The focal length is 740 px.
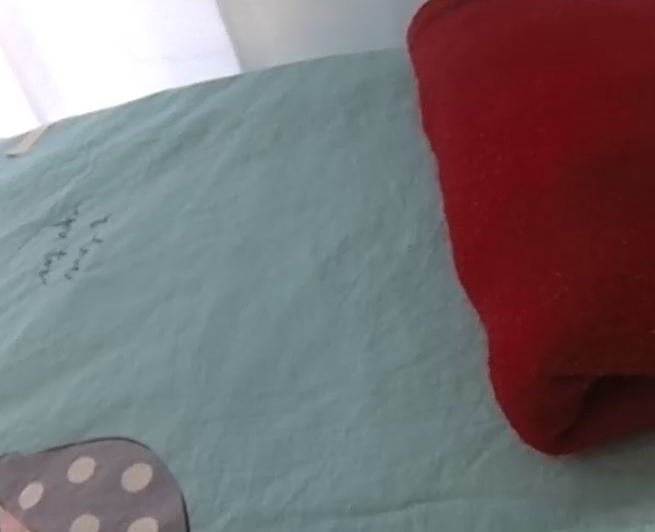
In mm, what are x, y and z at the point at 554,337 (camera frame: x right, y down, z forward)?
(66, 20, 209)

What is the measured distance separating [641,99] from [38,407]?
307 millimetres

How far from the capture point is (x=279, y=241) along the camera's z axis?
15.32 inches

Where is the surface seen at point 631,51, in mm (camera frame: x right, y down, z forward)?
(118, -91, 275)

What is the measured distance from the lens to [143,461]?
301 millimetres

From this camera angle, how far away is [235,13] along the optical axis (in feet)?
1.89

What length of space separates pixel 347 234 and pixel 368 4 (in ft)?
0.85

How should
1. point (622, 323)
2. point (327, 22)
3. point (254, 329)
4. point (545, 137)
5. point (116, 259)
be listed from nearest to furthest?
point (622, 323) → point (545, 137) → point (254, 329) → point (116, 259) → point (327, 22)

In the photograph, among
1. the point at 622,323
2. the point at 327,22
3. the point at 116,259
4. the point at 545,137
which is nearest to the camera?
the point at 622,323

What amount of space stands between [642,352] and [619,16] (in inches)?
6.89

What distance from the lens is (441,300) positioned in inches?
12.41

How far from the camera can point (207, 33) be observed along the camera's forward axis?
1.965 ft

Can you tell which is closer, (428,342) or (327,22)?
(428,342)

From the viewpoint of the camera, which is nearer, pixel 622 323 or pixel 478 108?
pixel 622 323

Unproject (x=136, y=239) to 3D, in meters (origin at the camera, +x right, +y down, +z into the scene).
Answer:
(-0.115, -0.018, 0.440)

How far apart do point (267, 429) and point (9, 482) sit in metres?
0.14

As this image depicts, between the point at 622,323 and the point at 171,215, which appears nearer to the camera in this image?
the point at 622,323

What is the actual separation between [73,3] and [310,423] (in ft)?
1.51

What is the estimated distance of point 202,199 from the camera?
0.45 m

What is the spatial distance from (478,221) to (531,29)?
117mm

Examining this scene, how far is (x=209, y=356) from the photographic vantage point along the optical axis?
0.34 m

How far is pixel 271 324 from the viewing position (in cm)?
33.9

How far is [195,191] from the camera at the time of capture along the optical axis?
0.46 m
